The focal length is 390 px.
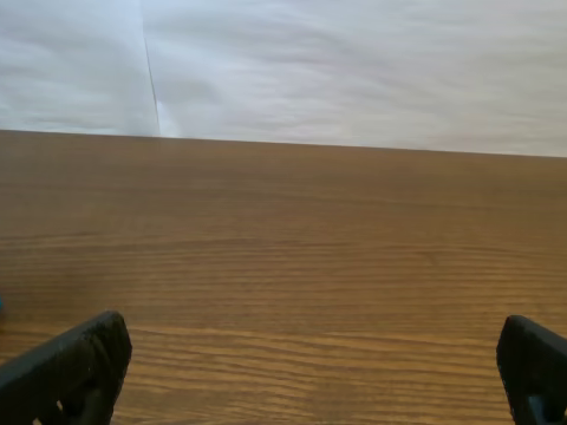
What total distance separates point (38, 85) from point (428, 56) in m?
0.592

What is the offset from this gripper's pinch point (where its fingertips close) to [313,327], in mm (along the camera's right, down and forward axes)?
(18, 64, 219)

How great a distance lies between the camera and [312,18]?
53.8 centimetres

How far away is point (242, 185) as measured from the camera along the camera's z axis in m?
0.522

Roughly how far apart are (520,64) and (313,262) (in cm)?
45.1

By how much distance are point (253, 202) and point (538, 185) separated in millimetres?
414

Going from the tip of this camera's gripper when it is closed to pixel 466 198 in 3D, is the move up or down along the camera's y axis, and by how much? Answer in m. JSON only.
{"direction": "up", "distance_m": 0.050}

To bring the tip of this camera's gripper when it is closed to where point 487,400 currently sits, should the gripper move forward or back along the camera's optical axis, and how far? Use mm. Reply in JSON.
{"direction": "forward", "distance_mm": 161}

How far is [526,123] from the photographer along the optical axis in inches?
23.67

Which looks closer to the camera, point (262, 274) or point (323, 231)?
point (262, 274)

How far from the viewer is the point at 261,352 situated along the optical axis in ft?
0.977

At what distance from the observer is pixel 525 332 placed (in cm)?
8.3

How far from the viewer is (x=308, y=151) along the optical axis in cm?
62.2

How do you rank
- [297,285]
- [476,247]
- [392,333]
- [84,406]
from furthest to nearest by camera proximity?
1. [476,247]
2. [297,285]
3. [392,333]
4. [84,406]

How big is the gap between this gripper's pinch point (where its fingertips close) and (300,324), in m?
0.231

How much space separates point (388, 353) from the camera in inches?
11.62

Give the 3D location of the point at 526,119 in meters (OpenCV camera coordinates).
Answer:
(0.393, -0.150, 0.597)

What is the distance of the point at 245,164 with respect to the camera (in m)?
0.578

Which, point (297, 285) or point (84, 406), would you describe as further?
point (297, 285)

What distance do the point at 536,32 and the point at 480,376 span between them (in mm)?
501

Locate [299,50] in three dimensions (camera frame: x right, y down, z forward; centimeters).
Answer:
(2.4, -23.6, 56.3)

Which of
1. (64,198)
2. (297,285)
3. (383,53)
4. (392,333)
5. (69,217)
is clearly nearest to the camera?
(392,333)

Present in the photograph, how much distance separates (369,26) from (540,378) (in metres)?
0.554

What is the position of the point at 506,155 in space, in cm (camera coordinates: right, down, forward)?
(38.1, -9.8, 63.4)

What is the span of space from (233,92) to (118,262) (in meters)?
0.329

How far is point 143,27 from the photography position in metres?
0.561

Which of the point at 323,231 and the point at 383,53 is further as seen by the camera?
the point at 383,53
